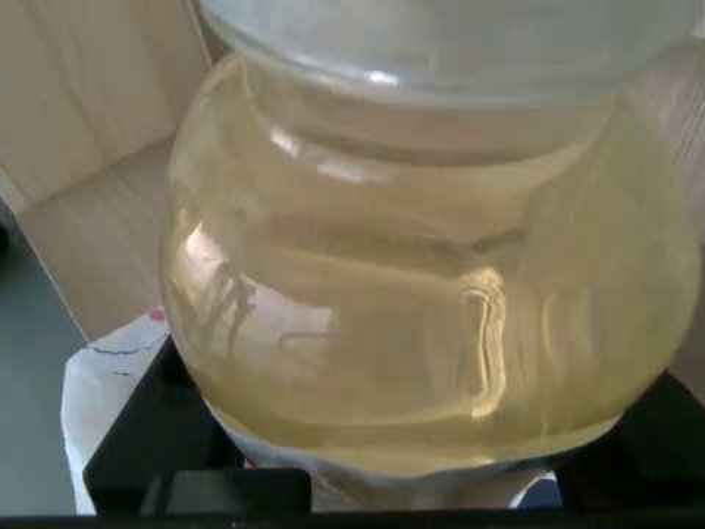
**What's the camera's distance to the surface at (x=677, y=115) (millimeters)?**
408

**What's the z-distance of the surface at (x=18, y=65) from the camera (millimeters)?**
554

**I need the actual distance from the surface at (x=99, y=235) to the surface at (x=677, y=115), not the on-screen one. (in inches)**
24

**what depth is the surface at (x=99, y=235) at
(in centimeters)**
57

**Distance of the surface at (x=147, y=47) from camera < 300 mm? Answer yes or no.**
No

